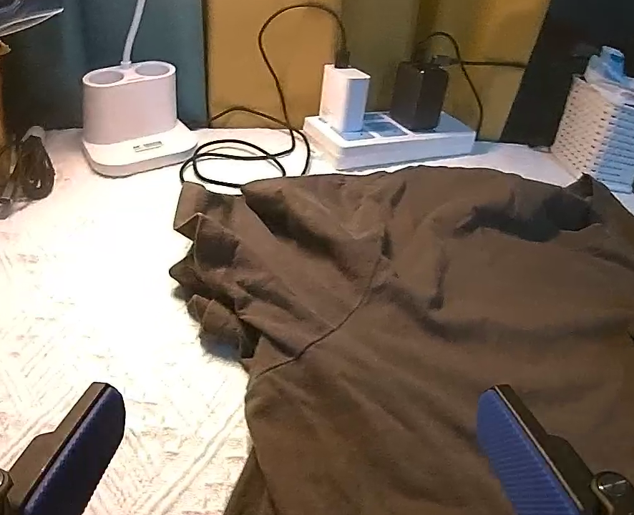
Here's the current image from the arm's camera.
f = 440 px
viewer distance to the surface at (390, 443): 186 mm
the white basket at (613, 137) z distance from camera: 411 mm
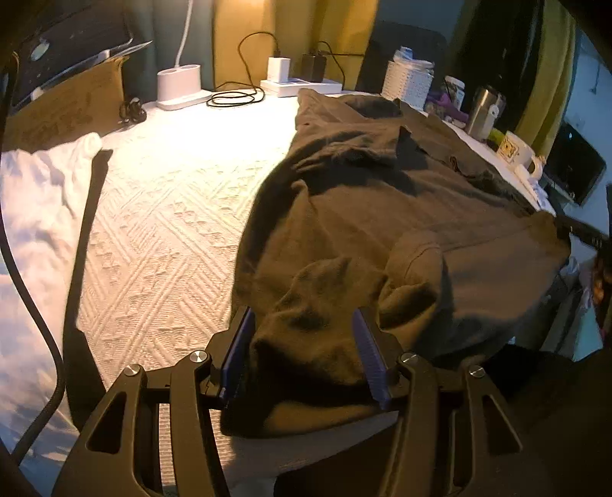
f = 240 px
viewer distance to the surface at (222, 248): 153 mm
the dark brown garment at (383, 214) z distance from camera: 192 mm
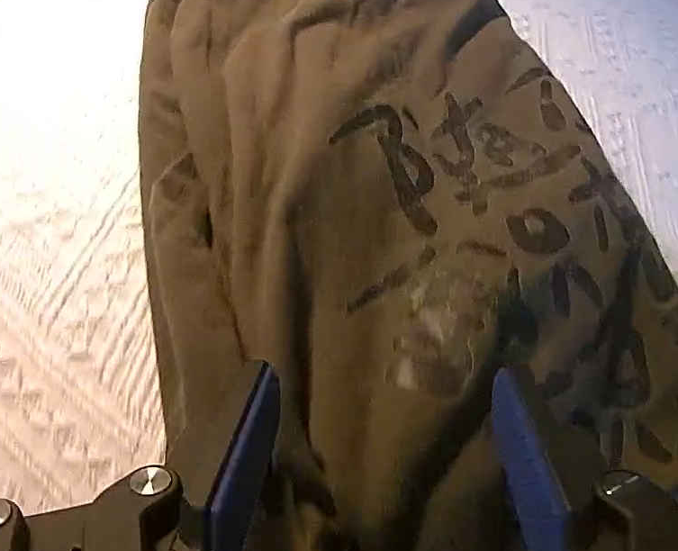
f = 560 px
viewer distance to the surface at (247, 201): 181 mm
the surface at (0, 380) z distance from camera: 171 mm
